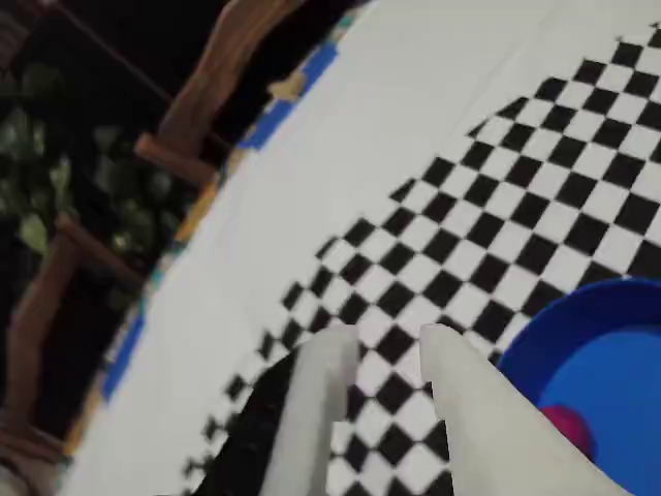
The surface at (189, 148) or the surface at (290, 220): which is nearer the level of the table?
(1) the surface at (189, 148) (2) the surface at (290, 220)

2

